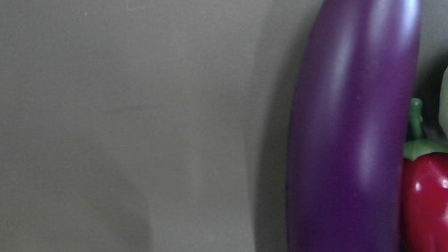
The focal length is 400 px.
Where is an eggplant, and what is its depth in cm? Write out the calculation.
Pixel: (355, 81)
Edges: (292, 110), (408, 120)
Apparent span = sqrt((408 - 292)^2 + (120 - 110)^2) = 116 px
Physical span: about 4.1 cm
Distance = focal length * physical span / apparent span = 400 * 4.1 / 116 = 14.1 cm
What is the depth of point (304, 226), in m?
0.141
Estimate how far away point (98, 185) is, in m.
0.161
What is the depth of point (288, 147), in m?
0.150
